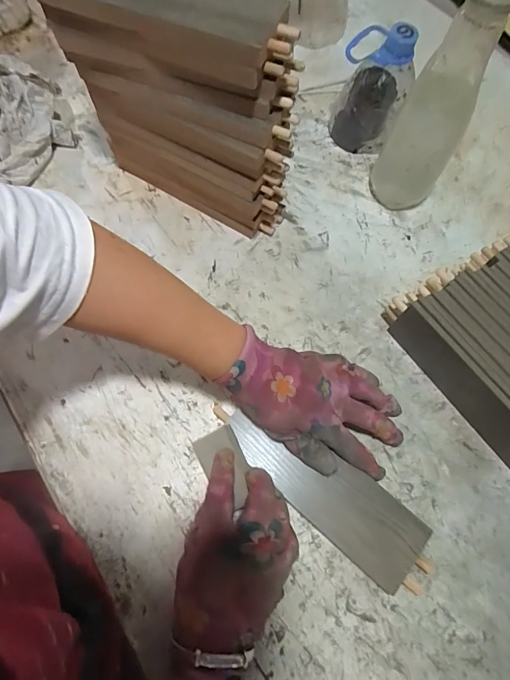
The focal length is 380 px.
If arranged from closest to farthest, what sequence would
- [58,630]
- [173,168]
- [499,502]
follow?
1. [58,630]
2. [499,502]
3. [173,168]

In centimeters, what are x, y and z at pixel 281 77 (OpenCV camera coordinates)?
(2.2, -21.6, 31.1)

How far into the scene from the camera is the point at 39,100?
48.9cm

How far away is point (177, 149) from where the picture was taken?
0.40 meters

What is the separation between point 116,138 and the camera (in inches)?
17.39

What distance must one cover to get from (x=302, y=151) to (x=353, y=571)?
48.9 cm

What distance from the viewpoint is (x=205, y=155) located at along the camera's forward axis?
1.253 feet

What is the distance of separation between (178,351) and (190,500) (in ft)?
0.50

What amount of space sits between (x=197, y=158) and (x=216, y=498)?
1.081ft

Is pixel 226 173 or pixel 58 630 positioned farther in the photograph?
pixel 226 173

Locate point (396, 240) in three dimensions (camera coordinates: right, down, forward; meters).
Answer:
(0.172, -0.121, 0.461)

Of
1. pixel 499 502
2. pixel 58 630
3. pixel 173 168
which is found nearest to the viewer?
pixel 58 630

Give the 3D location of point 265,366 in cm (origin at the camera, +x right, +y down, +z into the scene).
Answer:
(0.9, 2.3, 33.0)

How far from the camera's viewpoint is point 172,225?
0.46 metres

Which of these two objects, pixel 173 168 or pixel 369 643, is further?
pixel 173 168

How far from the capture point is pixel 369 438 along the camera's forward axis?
0.38 meters

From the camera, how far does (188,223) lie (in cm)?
46.3

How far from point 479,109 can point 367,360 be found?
42.2 cm

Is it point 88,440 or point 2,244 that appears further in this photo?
point 88,440

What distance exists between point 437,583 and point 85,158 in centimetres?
62.3

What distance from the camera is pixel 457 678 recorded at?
1.028ft

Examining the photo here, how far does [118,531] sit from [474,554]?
32.4 centimetres

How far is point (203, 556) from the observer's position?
0.27 metres
